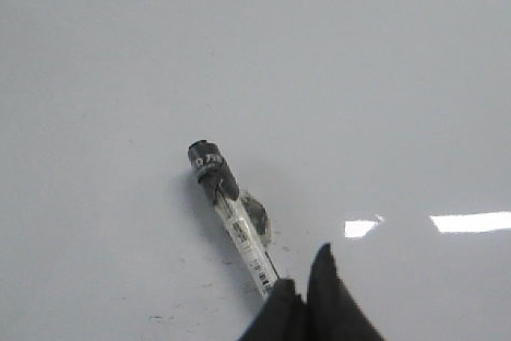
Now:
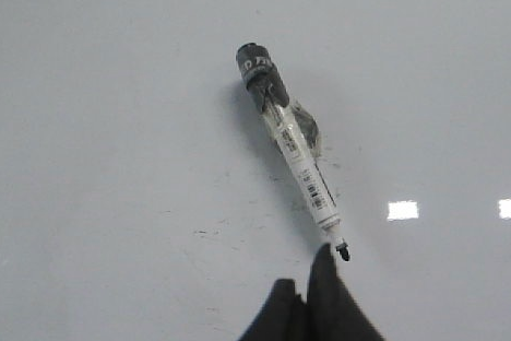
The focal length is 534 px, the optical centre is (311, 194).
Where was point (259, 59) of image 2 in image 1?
[209, 157]
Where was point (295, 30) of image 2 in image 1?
[243, 121]
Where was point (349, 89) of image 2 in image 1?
[295, 176]
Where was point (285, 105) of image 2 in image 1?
[235, 198]
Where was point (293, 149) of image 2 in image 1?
[243, 239]
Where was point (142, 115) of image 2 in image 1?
[97, 205]
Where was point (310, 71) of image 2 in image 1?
[258, 160]
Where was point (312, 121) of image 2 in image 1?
[262, 209]
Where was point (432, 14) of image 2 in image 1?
[369, 106]
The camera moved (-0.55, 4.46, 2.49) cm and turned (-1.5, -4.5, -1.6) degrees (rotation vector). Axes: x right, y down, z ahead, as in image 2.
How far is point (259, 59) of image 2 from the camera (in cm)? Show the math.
Same point in image 1: (209, 157)
Lens distortion: small
Corrected for the turn = (209, 157) rotated by (1.5, 4.5, 1.6) degrees = (253, 141)
Shift in y = 141 − 59 = 82 px
Pixels from centre = 141 − 194 = -53 px
Depth = (focal length × move down − pixels from centre × move ahead) / shift = (534 × 4.46 − (-53) × 2.49) / 82 = (2381.64 − (-131.97)) / 82 = 2513.61 / 82 = 30.7 cm
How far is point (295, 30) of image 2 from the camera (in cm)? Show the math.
Same point in image 1: (243, 121)
Lens distortion: small
Corrected for the turn = (243, 121) rotated by (1.5, 4.5, 1.6) degrees = (287, 106)
Shift in y = 106 − 30 = 76 px
Pixels from centre = 106 − 194 = -88 px
Depth = (focal length × move down − pixels from centre × move ahead) / shift = (534 × 4.46 − (-88) × 2.49) / 76 = (2381.64 − (-219.12)) / 76 = 2600.76 / 76 = 34.2 cm
